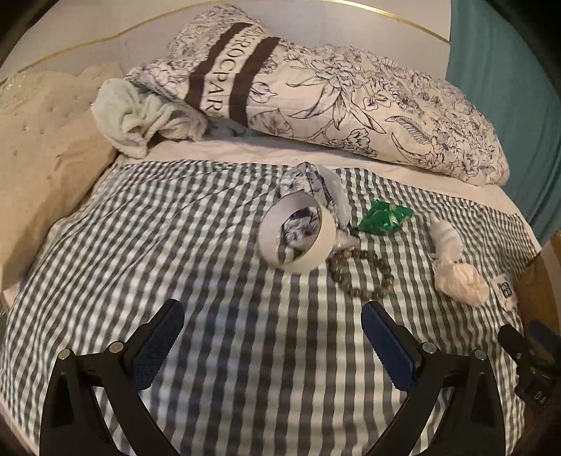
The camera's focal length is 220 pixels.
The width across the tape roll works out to 0.08 meters.
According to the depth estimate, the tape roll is 0.25 meters from the camera.
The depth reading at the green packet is 0.25 meters.
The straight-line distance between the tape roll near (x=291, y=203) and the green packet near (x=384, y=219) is 0.13 meters.
